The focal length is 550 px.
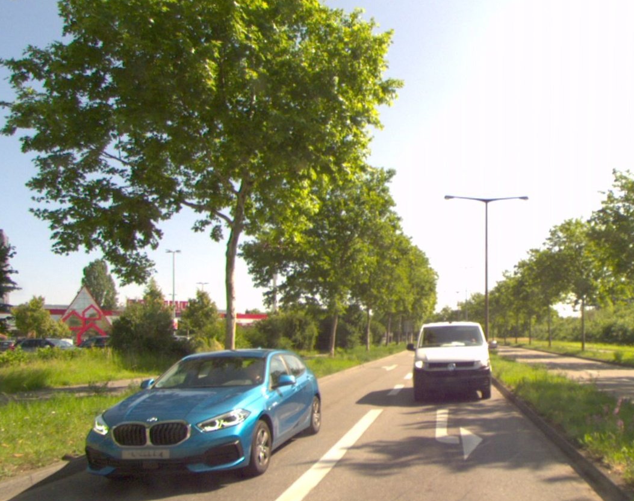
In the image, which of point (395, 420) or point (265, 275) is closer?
point (395, 420)

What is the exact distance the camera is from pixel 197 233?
20302mm

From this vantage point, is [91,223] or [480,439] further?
[91,223]

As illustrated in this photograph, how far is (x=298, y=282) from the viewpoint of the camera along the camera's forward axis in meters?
27.7

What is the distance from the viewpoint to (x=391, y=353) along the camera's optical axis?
43364 millimetres

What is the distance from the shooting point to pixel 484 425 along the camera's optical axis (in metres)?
9.83

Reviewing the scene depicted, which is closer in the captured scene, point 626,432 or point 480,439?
point 626,432

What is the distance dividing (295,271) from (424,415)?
71.4 ft

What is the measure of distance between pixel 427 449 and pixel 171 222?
12.0m

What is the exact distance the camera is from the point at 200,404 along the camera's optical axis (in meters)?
6.76

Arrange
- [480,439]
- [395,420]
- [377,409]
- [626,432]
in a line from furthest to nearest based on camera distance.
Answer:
1. [377,409]
2. [395,420]
3. [480,439]
4. [626,432]

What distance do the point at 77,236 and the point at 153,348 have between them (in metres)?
13.7

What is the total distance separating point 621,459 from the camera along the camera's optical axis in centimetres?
537

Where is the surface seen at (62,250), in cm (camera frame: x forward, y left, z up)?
(1615, 612, -16)

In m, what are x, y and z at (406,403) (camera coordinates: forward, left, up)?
(13.04, -2.24, -3.73)

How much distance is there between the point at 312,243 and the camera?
32.7 m

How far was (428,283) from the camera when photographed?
59842 millimetres

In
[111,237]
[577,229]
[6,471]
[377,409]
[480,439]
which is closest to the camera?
[6,471]

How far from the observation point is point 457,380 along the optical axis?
1182 cm

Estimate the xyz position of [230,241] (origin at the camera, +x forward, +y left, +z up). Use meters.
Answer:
(21.43, 2.79, 0.23)

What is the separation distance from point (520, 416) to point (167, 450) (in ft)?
23.4

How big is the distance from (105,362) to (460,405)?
58.8ft

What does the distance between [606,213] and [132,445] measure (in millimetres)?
30424
